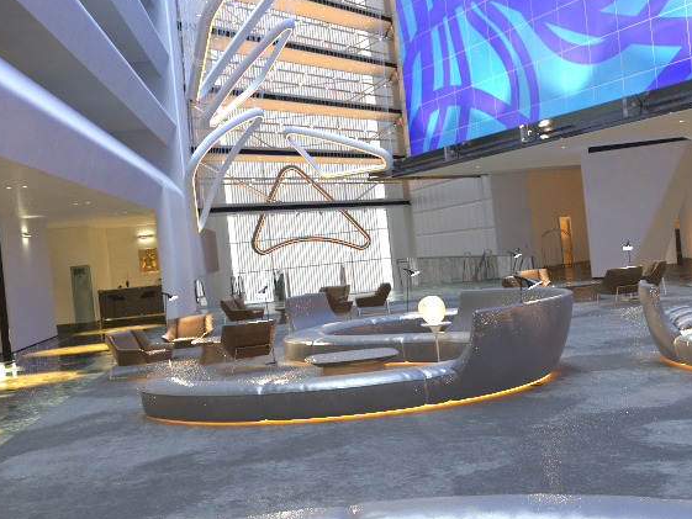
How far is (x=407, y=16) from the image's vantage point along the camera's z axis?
41.6 m

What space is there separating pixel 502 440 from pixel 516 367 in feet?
8.81

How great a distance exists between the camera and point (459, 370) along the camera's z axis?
11.7m

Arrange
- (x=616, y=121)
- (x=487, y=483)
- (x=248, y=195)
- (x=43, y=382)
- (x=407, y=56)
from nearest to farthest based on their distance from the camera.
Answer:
(x=487, y=483), (x=43, y=382), (x=616, y=121), (x=407, y=56), (x=248, y=195)

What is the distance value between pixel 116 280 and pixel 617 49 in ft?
74.2

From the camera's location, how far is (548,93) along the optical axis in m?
33.0

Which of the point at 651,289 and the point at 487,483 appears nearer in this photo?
the point at 487,483

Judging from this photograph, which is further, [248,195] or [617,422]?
[248,195]

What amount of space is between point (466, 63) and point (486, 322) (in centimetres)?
2694

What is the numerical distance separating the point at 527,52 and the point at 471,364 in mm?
23728

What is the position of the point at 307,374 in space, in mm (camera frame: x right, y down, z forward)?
(-561, 1674, 15981)

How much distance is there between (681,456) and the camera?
827 cm

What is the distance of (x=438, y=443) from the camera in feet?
31.8

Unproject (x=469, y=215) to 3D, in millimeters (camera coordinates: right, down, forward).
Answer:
(5696, -2060, 50828)

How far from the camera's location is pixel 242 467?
30.9 feet

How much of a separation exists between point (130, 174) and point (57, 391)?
373 inches

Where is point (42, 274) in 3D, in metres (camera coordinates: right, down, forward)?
(-8.69, 0.42, 31.02)

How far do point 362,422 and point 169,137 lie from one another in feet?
94.2

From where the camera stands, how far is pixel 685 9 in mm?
26903

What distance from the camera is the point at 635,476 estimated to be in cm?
778

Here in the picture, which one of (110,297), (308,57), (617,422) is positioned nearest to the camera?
(617,422)

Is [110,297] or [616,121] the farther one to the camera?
[110,297]

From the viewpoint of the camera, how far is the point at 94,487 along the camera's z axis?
9.17 meters
